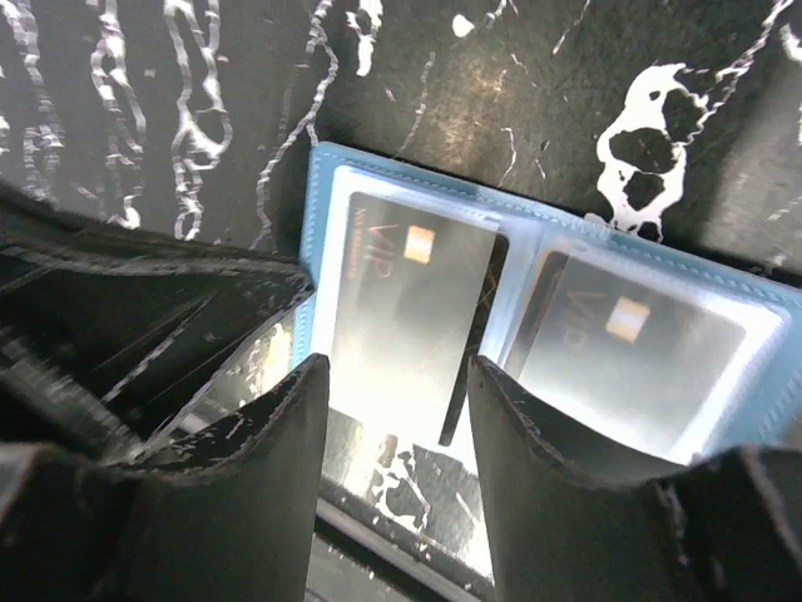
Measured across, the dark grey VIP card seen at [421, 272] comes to 54 mm.
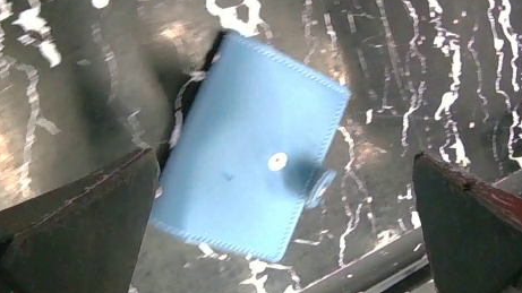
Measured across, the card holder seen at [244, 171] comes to 78 mm.
